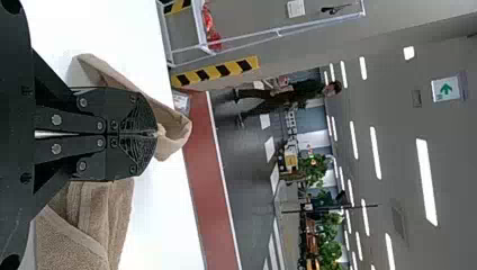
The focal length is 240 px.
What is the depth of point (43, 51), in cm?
27.8
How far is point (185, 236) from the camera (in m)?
0.50
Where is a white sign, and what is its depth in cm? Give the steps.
Position in the image: (446, 87)
Edges: (444, 79), (448, 100)
Size in the image = √((448 - 444)² + (100 - 79)²) = 21 px
Physical size ≈ 21.6 cm
Distance = focal length · physical size / size in the image = 240 · 21.6 / 21 = 246.9 cm
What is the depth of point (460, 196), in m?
2.78
